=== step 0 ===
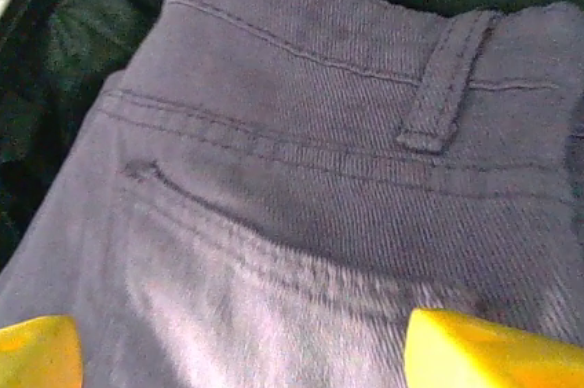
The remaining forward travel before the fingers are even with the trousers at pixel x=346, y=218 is 6.0 centimeters.
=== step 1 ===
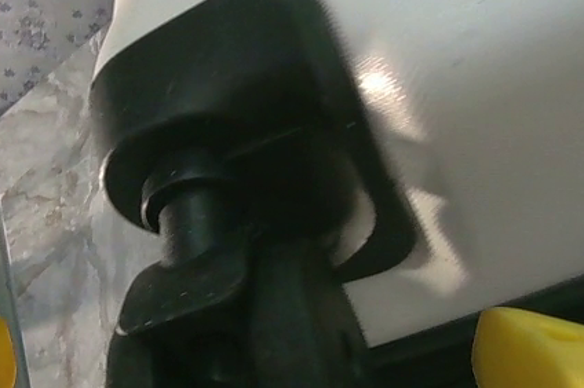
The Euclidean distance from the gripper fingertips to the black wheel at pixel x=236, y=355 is 1.1 centimeters.
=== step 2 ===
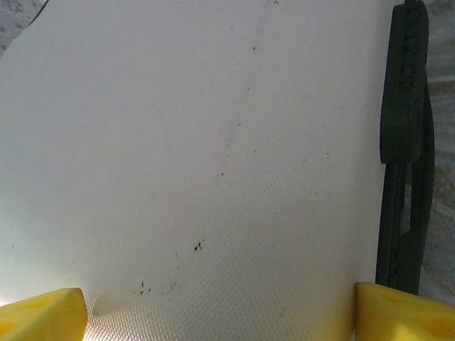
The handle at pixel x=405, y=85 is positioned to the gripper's right.
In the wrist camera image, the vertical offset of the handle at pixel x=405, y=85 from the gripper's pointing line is 5.9 centimeters up.
